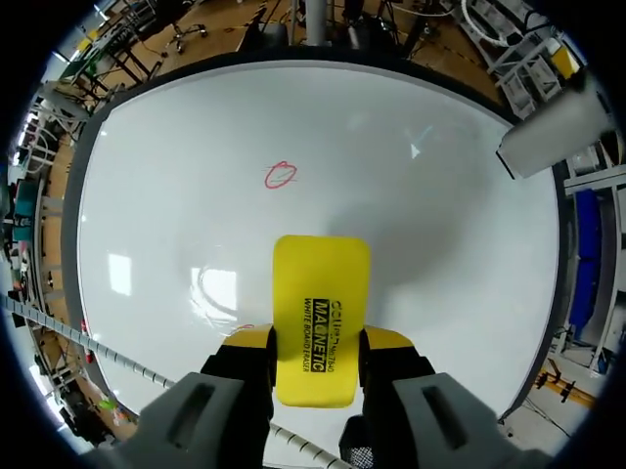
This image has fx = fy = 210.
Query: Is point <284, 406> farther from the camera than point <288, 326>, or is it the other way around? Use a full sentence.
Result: When point <284, 406> and point <288, 326> are compared by camera distance, the farther is point <284, 406>.
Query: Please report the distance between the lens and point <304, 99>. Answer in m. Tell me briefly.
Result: Along the camera's viewing axis, point <304, 99> is 0.176 metres out.
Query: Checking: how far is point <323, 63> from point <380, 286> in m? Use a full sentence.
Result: Measured in 3D, the distance from point <323, 63> to point <380, 286> is 0.256 metres.
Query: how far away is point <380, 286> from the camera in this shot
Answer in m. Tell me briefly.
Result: The depth at point <380, 286> is 0.174 metres.
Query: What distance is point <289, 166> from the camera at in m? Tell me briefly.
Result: Point <289, 166> lies at roughly 0.175 metres from the camera.
